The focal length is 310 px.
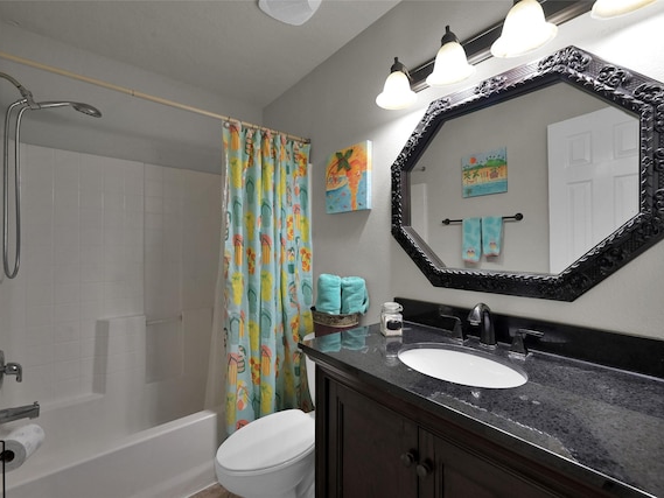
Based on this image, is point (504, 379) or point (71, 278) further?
point (71, 278)

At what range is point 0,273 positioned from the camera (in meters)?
1.62

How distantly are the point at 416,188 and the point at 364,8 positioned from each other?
981 mm

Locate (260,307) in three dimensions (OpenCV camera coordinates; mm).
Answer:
(-417, 345, 1835)

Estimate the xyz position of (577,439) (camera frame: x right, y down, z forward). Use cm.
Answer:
(45, 35, 56)

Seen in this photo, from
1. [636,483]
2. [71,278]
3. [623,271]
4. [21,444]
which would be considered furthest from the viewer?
[71,278]

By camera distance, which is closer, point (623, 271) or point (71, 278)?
point (623, 271)

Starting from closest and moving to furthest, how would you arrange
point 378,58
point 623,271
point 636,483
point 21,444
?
point 636,483, point 623,271, point 21,444, point 378,58

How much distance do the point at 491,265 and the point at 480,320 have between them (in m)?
0.22

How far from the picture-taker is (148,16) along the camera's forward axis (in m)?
1.68

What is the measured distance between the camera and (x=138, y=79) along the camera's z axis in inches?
85.2

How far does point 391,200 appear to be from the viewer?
1.55 m

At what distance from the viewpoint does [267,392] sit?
70.7 inches

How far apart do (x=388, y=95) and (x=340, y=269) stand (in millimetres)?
977

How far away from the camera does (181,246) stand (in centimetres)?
239

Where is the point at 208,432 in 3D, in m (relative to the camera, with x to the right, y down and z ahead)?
(-0.69, 1.03, 1.75)

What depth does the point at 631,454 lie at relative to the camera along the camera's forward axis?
0.52m

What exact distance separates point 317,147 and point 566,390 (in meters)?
1.79

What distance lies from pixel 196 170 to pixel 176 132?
302 mm

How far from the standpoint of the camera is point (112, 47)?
6.37 ft

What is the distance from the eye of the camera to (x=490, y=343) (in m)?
1.09

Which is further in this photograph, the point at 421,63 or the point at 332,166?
the point at 332,166

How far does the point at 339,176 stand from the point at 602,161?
1191mm
